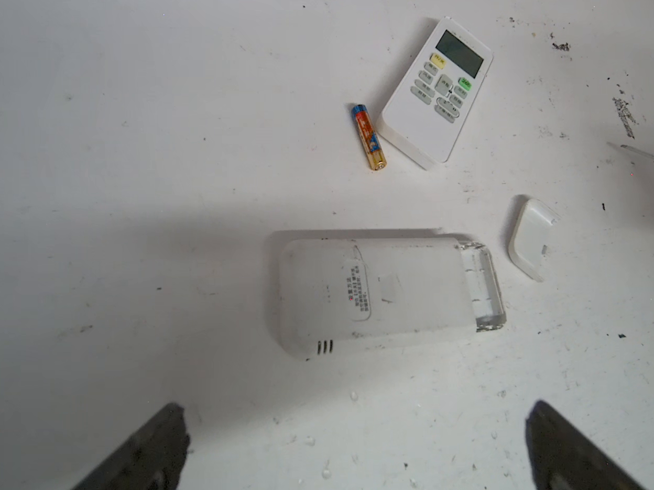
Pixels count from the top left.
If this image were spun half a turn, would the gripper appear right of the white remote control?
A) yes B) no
A) yes
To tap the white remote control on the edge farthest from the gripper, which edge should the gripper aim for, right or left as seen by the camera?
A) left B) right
B) right
